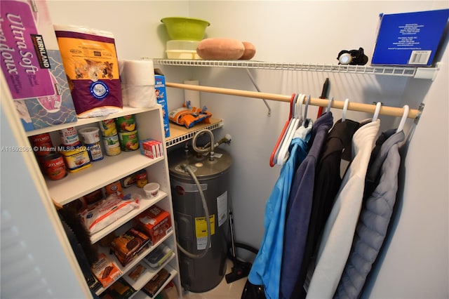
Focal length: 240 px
Operator: Find the distance between the hanging clothing near x=343, y=217 and the camera.
Options: 41 cm | 73 cm
Robot: 73 cm
Operator: Work out how far the white plastic hanger near x=290, y=131 is from the camera's viewpoint.
Options: 206 cm | 44 cm | 95 cm | 448 cm
Robot: 95 cm
Operator: I'm trying to figure out if the point at x=178, y=27 or the clothes hanger near x=283, y=131 is closer to the camera. Which?
Options: the clothes hanger near x=283, y=131 | the point at x=178, y=27
Robot: the clothes hanger near x=283, y=131
